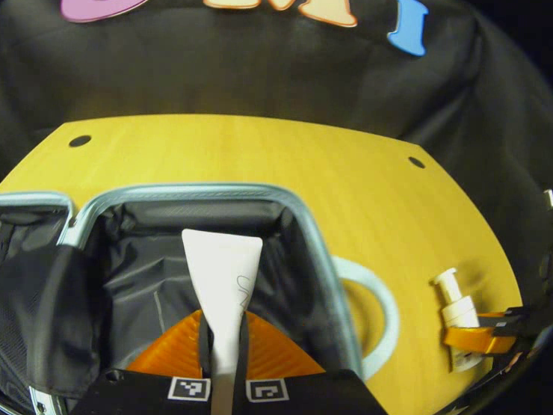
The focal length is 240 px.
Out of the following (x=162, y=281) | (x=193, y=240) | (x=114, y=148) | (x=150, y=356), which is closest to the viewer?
(x=150, y=356)

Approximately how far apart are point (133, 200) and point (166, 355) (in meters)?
0.177

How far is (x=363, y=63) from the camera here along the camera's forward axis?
0.483 meters

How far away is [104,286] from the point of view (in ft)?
0.578

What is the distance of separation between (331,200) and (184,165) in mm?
252

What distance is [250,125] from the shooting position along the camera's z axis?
1.771 ft

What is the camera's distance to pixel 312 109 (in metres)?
0.599

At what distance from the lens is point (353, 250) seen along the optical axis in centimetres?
30.6

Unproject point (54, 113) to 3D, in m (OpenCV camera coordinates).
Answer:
(-0.605, -0.324, 0.403)

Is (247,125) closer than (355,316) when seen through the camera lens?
No

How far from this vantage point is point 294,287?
0.700ft

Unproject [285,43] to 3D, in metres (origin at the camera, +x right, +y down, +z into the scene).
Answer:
(0.044, -0.429, 0.434)

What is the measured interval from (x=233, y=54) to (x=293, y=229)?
19.01 inches

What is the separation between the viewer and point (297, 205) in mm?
242

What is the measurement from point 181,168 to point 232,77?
1.035ft

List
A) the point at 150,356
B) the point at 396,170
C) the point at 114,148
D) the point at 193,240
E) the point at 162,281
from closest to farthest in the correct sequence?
the point at 150,356, the point at 193,240, the point at 162,281, the point at 114,148, the point at 396,170

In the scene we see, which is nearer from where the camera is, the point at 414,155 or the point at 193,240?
the point at 193,240

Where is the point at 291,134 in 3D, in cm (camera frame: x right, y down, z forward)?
(4.1, -19.2, 53.9)

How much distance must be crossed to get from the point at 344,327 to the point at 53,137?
2.353ft

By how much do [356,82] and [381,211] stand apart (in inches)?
16.15

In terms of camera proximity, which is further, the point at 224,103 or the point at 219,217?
the point at 224,103

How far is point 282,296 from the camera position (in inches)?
8.70

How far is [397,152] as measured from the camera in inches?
24.40
